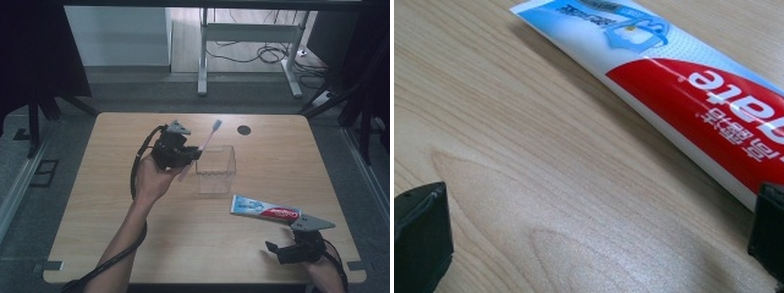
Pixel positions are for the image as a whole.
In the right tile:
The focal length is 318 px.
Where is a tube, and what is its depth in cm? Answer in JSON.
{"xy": [729, 110], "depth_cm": 10.5}
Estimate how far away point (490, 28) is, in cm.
18.1
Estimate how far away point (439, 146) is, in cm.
13.9
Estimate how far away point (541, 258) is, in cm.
11.3
